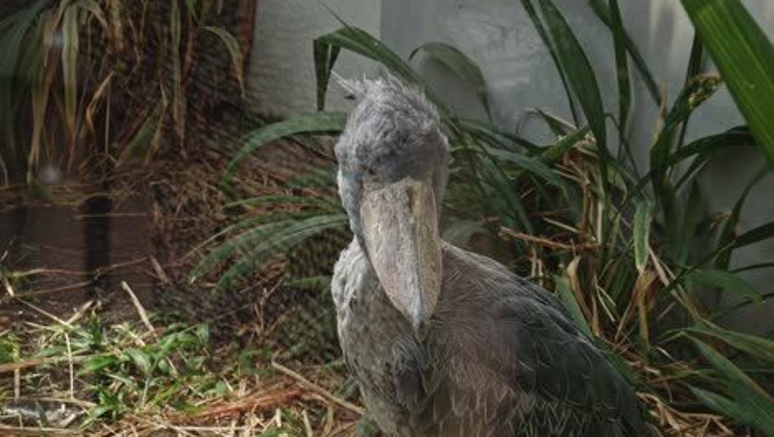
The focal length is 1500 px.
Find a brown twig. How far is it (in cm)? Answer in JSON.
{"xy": [318, 389], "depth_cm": 212.7}
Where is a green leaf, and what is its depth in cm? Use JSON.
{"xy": [369, 52], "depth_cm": 199.8}
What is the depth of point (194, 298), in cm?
215.6
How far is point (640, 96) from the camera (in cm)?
228.5
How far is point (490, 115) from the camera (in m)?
2.158
